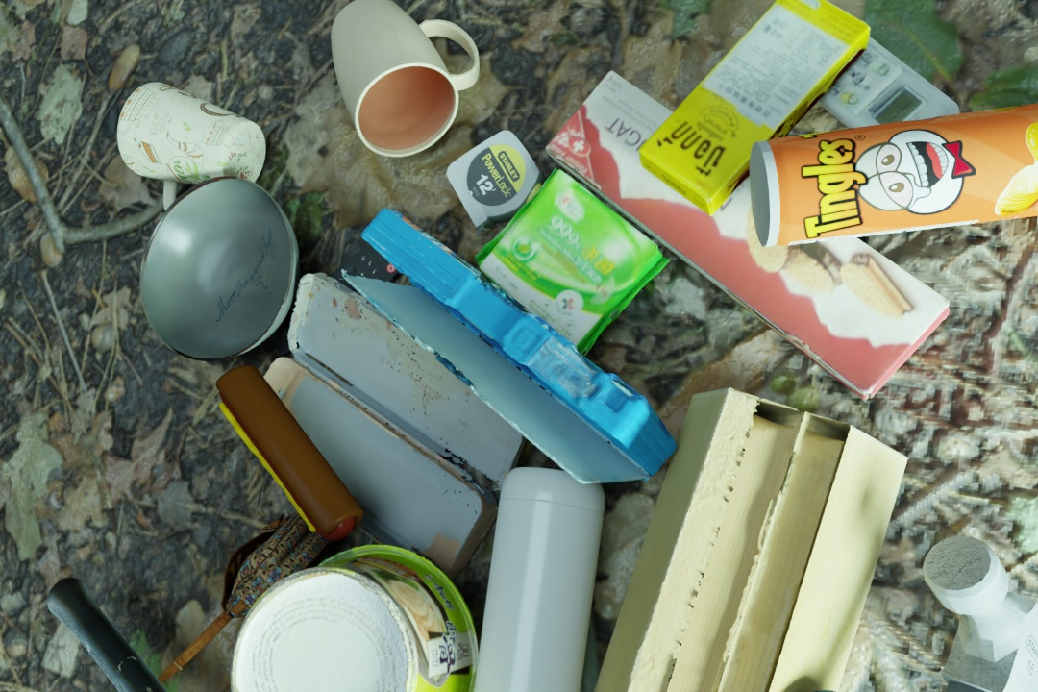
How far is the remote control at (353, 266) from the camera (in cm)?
70.3
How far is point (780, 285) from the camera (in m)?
0.56
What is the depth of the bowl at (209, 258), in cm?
71.6
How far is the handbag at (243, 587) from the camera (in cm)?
65.4
